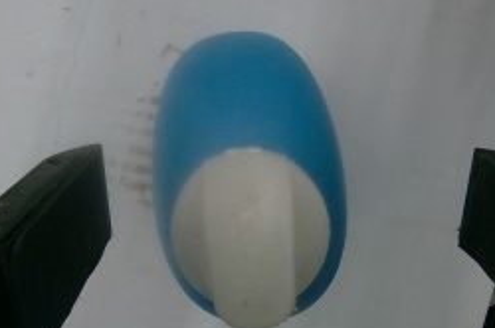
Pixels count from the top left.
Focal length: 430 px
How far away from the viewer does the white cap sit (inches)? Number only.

3.2

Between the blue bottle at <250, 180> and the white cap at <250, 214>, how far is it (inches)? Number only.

0.3

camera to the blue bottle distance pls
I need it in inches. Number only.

3.4

